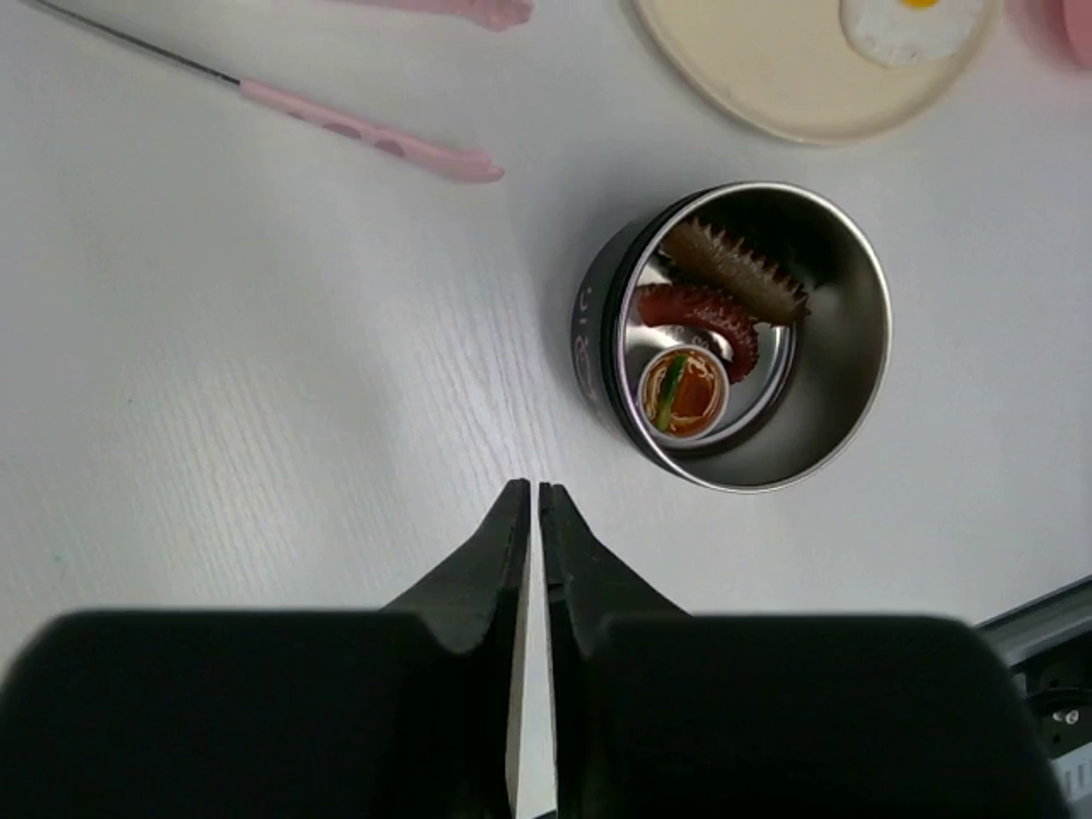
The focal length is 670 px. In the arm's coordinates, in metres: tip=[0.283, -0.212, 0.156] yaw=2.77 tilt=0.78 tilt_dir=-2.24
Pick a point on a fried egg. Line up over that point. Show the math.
Fried egg: at (893, 33)
Where the gripper would land: (449, 419)
Offset right in the image ~ 0.200 m
Offset up in the image ~ 0.176 m
Image right, in the arm's axes = (cos(yaw), sin(yaw)) = (cos(2.77), sin(2.77)) = (-0.932, 0.363)
Image up, in the arm's axes = (-sin(yaw), cos(yaw)) = (-0.363, -0.932)
Move = offset right * image right + offset up * image up = 0.200 * (-0.932, 0.363) + 0.176 * (-0.363, -0.932) = (-0.250, -0.091) m
Target = tip + move = (0.283, -0.212) + (-0.250, -0.091) = (0.033, -0.303) m
Distance to move = sqrt((-0.250)**2 + (-0.091)**2) = 0.266 m
Lined up before the move (within 0.02 m)? 0.266 >= 0.02, so no
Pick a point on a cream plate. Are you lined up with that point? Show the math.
Cream plate: at (775, 63)
Where the gripper would land: (449, 419)
Offset right in the image ~ 0.143 m
Offset up in the image ~ 0.158 m
Image right, in the arm's axes = (cos(yaw), sin(yaw)) = (cos(2.77), sin(2.77)) = (-0.932, 0.363)
Image up, in the arm's axes = (-sin(yaw), cos(yaw)) = (-0.363, -0.932)
Move = offset right * image right + offset up * image up = 0.143 * (-0.932, 0.363) + 0.158 * (-0.363, -0.932) = (-0.191, -0.095) m
Target = tip + move = (0.283, -0.212) + (-0.191, -0.095) = (0.092, -0.307) m
Distance to move = sqrt((-0.191)**2 + (-0.095)**2) = 0.213 m
Lined up (within 0.02 m)? 0.213 >= 0.02, so no
